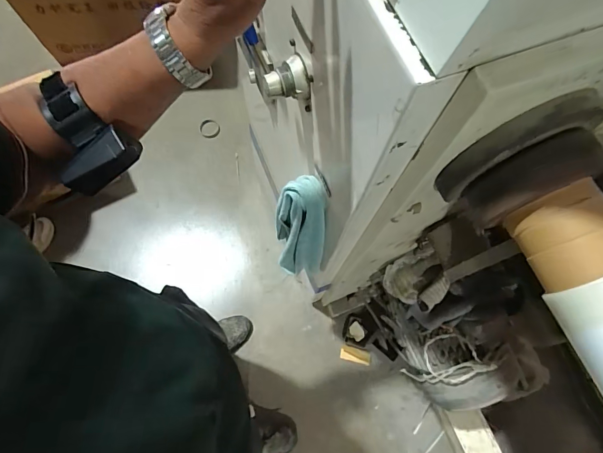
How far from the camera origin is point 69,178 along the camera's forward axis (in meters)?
0.332

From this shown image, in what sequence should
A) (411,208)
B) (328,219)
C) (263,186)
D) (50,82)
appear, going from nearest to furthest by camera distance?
1. (50,82)
2. (411,208)
3. (328,219)
4. (263,186)

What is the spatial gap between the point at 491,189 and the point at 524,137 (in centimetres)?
5.5

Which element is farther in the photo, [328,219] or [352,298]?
[352,298]

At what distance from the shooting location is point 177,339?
1.190ft

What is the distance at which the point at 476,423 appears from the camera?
3.609ft

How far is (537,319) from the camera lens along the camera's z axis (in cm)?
111.6

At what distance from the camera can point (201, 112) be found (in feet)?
5.251

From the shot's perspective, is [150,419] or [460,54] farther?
[150,419]

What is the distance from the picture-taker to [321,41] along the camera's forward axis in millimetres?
438

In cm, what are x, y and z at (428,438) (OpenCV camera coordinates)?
(41.3, 68.9, 122.3)

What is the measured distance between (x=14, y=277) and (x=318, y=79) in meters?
0.394

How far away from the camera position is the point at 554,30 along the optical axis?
25.8 cm

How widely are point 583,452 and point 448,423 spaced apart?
0.447 m

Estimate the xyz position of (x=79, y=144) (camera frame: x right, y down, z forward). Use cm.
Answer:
(-19.8, -7.3, 33.6)

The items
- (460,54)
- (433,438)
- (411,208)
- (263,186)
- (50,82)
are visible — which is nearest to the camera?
(460,54)

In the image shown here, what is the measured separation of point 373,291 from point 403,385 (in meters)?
0.349

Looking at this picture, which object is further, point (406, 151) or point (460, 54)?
point (406, 151)

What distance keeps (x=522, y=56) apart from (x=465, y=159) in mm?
97

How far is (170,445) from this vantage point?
28.4cm

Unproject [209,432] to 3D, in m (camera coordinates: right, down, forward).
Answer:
(-0.087, 0.194, 0.355)

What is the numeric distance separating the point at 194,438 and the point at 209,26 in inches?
13.39

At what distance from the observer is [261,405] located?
126.4 cm
